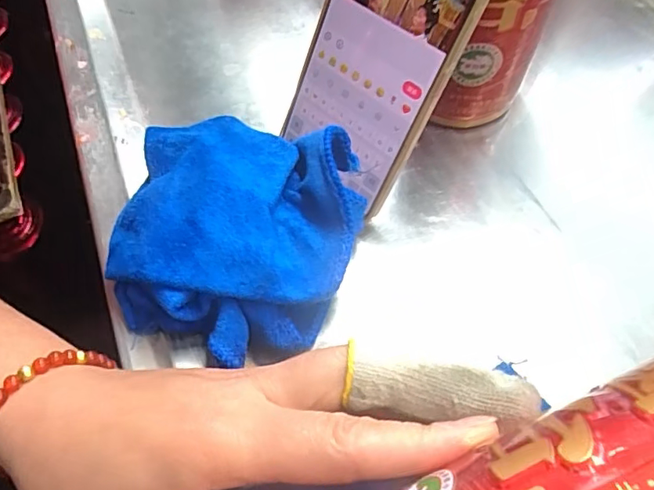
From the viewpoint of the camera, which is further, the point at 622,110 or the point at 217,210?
the point at 622,110

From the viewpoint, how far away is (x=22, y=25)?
977 mm

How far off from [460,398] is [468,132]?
0.21 m

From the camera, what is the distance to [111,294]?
271 mm

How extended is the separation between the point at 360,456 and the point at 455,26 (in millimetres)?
177

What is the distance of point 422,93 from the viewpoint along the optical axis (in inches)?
9.67

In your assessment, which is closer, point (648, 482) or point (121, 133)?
point (648, 482)

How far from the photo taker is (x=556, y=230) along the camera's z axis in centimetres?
29.4

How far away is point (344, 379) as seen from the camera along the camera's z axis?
0.17m

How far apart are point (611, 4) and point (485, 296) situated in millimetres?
241

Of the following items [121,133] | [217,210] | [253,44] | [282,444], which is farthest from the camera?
[253,44]

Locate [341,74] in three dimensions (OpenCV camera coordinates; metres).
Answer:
(0.007, -0.088, 0.275)

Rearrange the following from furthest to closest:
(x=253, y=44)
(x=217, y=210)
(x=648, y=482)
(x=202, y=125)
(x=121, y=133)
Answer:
(x=253, y=44)
(x=121, y=133)
(x=202, y=125)
(x=217, y=210)
(x=648, y=482)

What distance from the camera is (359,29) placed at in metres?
0.26

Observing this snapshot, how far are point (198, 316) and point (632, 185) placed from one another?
0.798ft

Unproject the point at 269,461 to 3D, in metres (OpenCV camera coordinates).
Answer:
(-0.017, 0.063, 0.154)

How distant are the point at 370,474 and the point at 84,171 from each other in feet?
0.84

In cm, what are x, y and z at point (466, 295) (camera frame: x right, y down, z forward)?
(7.9, 2.9, 30.3)

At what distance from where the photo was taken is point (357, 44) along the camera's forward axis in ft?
0.86

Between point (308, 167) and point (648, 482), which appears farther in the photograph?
point (308, 167)

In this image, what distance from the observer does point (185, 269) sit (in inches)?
9.32

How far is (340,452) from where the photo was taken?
0.503ft

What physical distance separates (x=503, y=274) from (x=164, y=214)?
0.18 m
